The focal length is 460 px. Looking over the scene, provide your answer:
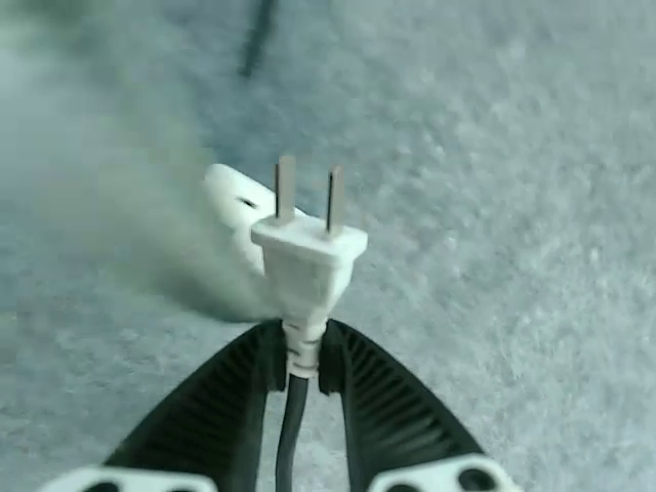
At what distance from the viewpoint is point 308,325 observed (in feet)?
0.39

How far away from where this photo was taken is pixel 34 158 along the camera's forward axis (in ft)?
0.59

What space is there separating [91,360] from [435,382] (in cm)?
14.7

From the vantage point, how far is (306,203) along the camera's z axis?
0.20 meters

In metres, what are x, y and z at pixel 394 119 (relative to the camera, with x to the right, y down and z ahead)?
(0.024, -0.055, 0.201)

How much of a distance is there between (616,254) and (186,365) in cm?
20.5

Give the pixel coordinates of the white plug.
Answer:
(309, 261)

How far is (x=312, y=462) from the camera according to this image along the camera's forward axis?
0.672ft

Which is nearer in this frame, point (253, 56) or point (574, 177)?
point (253, 56)

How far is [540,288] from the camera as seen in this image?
0.22 metres

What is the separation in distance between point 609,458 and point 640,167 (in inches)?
5.64

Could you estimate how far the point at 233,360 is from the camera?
10.8cm

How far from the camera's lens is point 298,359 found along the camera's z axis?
0.402 feet

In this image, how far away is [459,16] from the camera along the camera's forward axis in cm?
20.4

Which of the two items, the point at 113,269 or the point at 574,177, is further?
the point at 574,177

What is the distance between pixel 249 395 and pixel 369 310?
4.42 inches

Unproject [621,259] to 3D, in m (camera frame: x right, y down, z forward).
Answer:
(0.136, 0.006, 0.224)

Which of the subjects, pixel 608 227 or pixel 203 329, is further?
pixel 608 227
